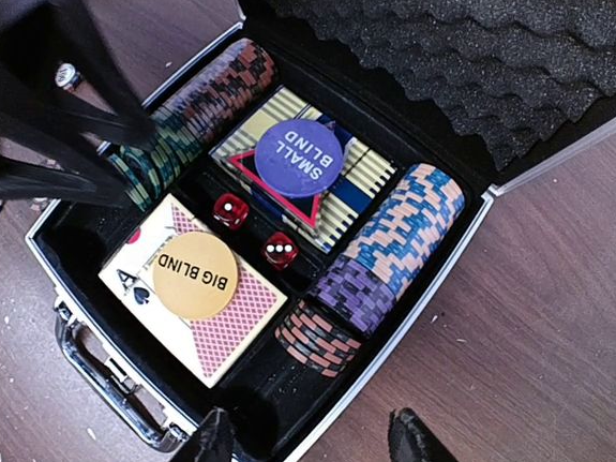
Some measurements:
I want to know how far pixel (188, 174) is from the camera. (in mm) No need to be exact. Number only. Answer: 211
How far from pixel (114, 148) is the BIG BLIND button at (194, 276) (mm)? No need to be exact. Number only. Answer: 91
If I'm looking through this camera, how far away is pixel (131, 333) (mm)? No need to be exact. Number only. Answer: 173
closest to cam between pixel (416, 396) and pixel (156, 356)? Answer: pixel (156, 356)
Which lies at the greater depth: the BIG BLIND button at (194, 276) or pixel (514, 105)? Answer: BIG BLIND button at (194, 276)
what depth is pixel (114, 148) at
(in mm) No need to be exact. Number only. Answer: 189
